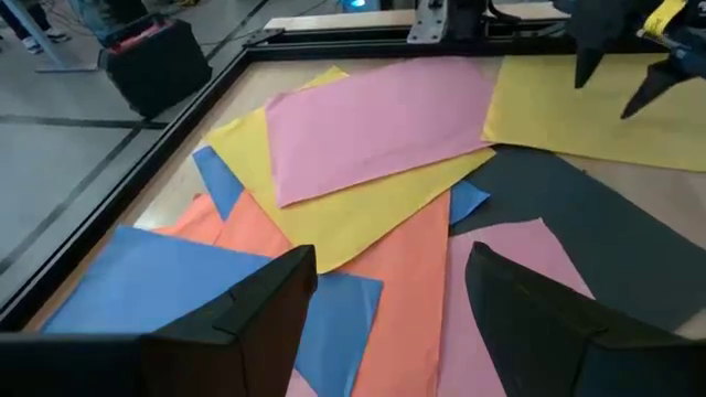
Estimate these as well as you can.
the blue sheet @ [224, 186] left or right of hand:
Left
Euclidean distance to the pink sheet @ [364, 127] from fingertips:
36.6 centimeters
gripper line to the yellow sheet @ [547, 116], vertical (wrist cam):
Up: 0.8 centimeters
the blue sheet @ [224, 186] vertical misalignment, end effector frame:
Down: 7.5 centimeters
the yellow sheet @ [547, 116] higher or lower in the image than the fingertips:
Higher
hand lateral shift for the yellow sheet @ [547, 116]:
Right: 21.2 centimeters
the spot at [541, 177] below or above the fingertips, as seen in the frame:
Above
